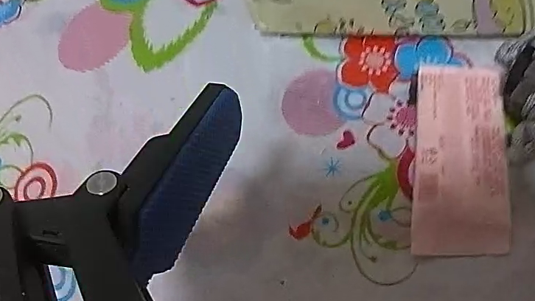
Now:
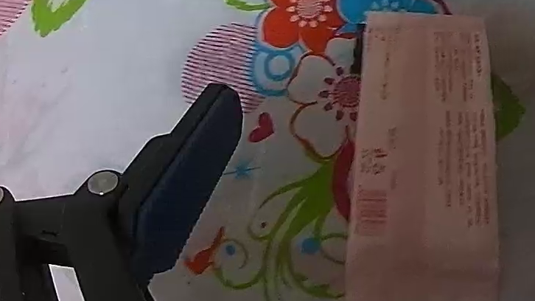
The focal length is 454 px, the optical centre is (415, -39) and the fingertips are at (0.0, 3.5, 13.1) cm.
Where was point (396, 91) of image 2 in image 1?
[441, 115]
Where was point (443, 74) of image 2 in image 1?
[472, 105]
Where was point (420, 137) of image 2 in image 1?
[458, 142]
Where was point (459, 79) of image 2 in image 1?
[482, 108]
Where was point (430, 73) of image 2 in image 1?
[463, 104]
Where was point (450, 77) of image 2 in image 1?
[476, 106]
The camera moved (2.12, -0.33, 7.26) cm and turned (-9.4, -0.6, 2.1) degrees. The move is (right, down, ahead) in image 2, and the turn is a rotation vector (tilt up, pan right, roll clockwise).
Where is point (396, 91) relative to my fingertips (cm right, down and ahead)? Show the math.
In image 1: (441, 115)
Lens distortion: small
Corrected for the turn = (441, 115) rotated by (9.4, 0.6, -2.1) degrees = (449, 35)
Shift in y = 35 - 91 = -56 px
Pixels from centre = 35 - (-39) = 74 px
Depth = (focal length · move down - pixels from centre · move ahead) / shift = (454 · (-0.33) - 74 · 7.26) / (-56) = (-149.82 - 537.24) / (-56) = -687.06 / (-56) = 12.3 cm
Right of the camera = (x - centre x) · depth / focal length = (396 - 415) · 12.3 / 454 = -0.5 cm
Down from the camera = (y - centre y) · depth / focal length = (91 - (-39)) · 12.3 / 454 = 3.5 cm
From the fingertips = (right, down, depth) - fingertips = (-0.5, 3.5, 12.3) - (0.0, 3.5, 13.1) = (-0.5, 0.0, -0.8) cm
Would closing now pinch that exact spot? yes
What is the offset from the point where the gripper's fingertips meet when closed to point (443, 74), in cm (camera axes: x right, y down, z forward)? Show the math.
In image 1: (472, 105)
Lens distortion: too large to triangulate
Estimated depth ≈ 13.1 cm
Right of the camera = (x - centre x) · depth / focal length = (443 - 415) · 13.1 / 454 = 0.8 cm
Down from the camera = (y - centre y) · depth / focal length = (74 - (-39)) · 13.1 / 454 = 3.3 cm
From the fingertips = (right, down, depth) - fingertips = (0.8, 3.3, 13.1) - (0.0, 3.5, 13.1) = (0.8, -0.2, 0.0) cm
Would closing now pinch that exact spot? yes
